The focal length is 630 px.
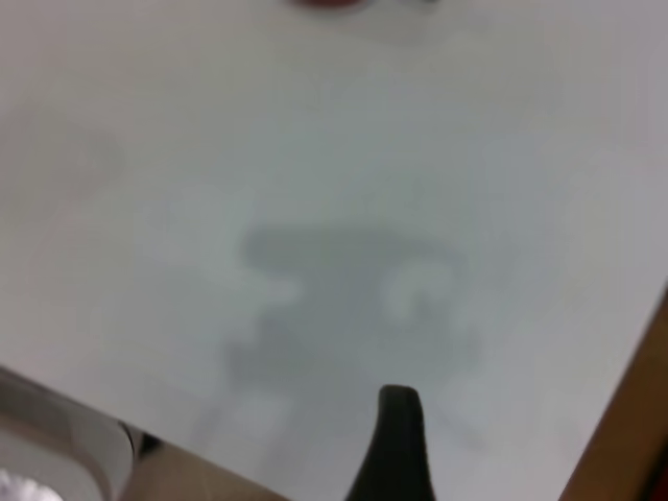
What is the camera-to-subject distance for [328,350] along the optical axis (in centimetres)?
41.1

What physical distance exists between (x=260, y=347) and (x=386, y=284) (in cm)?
9.2

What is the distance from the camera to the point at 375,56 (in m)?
0.419

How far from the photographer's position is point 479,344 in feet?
1.408

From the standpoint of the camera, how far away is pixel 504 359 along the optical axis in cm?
43.2

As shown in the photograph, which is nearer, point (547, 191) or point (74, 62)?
point (74, 62)

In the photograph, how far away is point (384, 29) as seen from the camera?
421 millimetres

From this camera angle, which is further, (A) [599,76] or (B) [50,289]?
(A) [599,76]

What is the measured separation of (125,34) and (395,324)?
249mm

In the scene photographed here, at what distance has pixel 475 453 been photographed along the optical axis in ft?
1.408

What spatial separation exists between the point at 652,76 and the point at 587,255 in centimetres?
13.7

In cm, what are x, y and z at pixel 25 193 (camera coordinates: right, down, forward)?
(-18.0, -3.7, 38.2)

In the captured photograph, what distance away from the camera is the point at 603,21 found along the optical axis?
0.448 meters

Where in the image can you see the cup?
(326,3)

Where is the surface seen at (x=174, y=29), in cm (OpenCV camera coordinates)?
(-9.5, -14.1, 39.8)

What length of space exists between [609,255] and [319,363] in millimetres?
216

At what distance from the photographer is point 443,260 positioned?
425 millimetres
